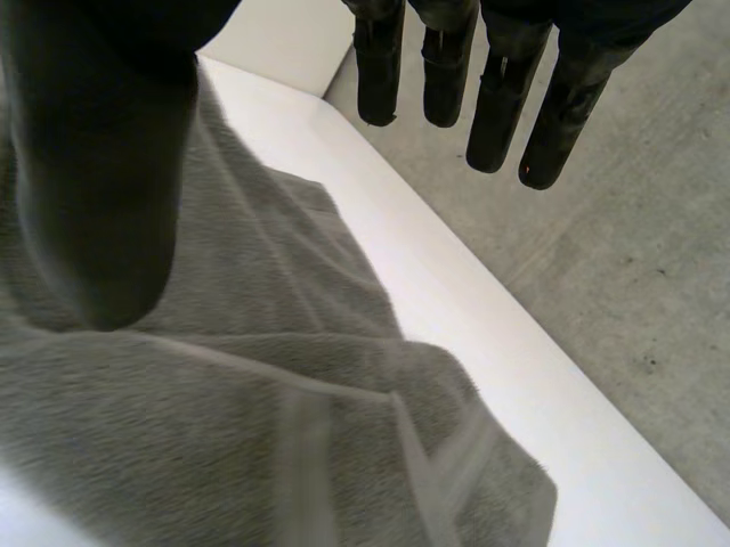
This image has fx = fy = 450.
Let me know whether the spot at pixel (711, 423) is farther from the camera than 90 centimeters. Return a boolean. False
Nearer to camera: the spot at pixel (460, 209), or the spot at pixel (318, 95)? The spot at pixel (460, 209)
Please compute the straight-line distance between the spot at pixel (711, 423) and the spot at pixel (375, 304). Answer in centimeters. Round it. ~44 centimeters
Tell me the distance from the camera to the spot at pixel (283, 18). Answer in centimeters. Round it. ~79 centimeters
Distance, the spot at pixel (283, 18) to the spot at pixel (681, 421)? Answer in centimeters. Round it. ~87 centimeters
If I'm looking through this camera, how far away is the spot at pixel (681, 421)? Answer in centimeters. Round it. ~56 centimeters
Please report the distance between the lens and the spot at pixel (711, 62). Answer in centimeters. Round it. ~53 centimeters
distance camera the spot at pixel (375, 304)
Answer in centimeters. Round it. ~47 centimeters
